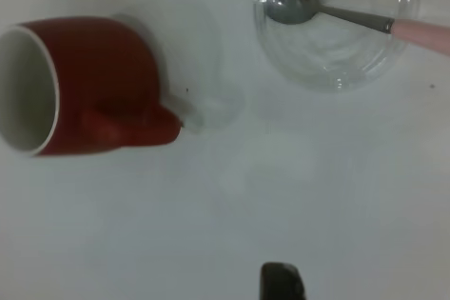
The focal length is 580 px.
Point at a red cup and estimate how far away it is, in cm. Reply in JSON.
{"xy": [73, 88], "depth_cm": 33.5}
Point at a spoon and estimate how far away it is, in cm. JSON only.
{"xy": [293, 3], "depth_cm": 32.9}
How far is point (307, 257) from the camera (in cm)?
34.6
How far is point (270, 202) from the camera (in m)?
0.358
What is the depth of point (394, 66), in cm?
29.9
